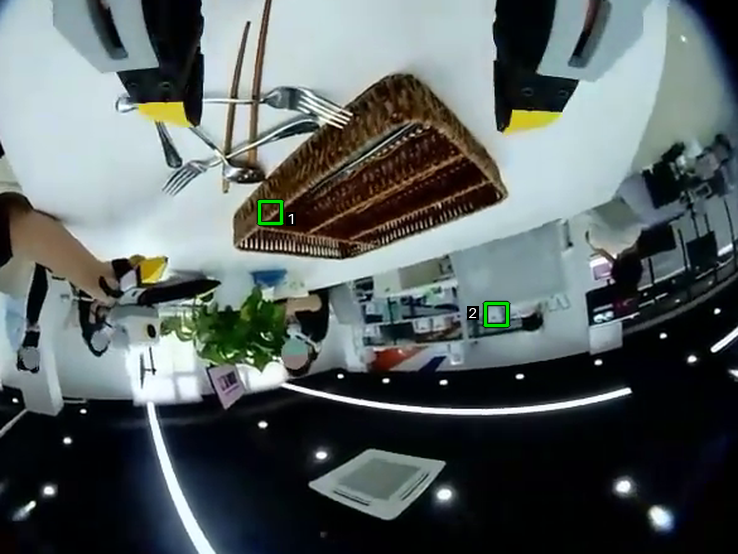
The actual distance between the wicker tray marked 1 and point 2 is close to 452.6 centimeters.
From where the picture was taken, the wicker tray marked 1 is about 27.9 centimeters away.
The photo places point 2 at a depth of 412.6 centimeters.
